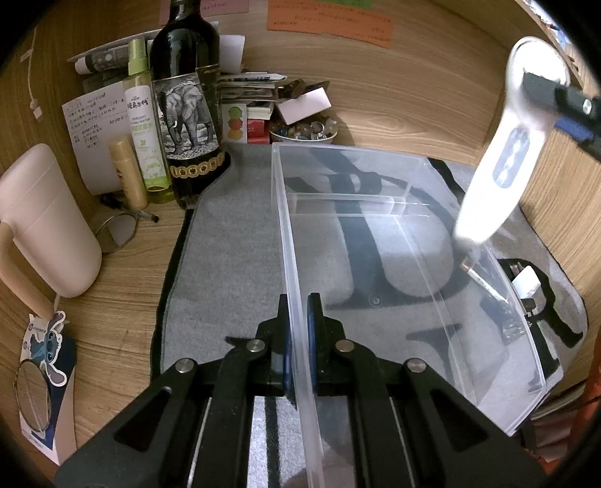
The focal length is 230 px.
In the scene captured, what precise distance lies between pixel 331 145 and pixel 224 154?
0.118 m

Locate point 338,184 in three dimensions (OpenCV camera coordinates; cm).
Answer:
(3.9, -6.0, 23.0)

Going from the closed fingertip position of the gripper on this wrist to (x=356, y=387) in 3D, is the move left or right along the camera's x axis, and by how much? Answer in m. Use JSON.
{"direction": "right", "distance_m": 0.017}

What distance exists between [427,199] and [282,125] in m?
0.217

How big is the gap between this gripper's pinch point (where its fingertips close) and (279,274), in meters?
0.066

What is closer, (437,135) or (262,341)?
(262,341)

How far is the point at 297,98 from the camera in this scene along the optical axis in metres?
0.274

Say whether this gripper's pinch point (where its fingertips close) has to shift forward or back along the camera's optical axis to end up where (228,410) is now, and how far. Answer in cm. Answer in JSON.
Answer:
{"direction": "back", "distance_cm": 8.2}

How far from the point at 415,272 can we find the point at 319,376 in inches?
6.93

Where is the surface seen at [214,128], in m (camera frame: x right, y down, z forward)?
(-0.084, -0.114, 0.197)

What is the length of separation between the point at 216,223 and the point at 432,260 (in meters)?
0.228

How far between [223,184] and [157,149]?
0.093m

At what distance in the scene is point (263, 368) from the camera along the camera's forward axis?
0.072 metres

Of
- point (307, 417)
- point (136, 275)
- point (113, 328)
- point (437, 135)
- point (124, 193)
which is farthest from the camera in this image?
point (437, 135)

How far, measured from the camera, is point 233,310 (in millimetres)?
168

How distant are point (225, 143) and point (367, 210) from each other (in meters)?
0.197

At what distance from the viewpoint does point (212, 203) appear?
9.03 inches

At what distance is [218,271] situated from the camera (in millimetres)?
190

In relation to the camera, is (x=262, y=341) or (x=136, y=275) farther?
(x=136, y=275)

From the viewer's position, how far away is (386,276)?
20.0 cm

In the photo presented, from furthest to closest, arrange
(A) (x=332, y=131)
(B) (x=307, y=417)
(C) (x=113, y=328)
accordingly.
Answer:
1. (A) (x=332, y=131)
2. (C) (x=113, y=328)
3. (B) (x=307, y=417)

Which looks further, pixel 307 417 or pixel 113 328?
pixel 113 328

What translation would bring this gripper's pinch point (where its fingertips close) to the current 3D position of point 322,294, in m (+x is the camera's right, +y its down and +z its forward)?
(0.019, 0.007, 0.054)

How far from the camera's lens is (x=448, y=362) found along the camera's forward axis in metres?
0.145

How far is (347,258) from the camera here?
211 millimetres

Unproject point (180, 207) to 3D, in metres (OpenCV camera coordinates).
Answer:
(-0.144, -0.044, 0.250)

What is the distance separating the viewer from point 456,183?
1.131 feet
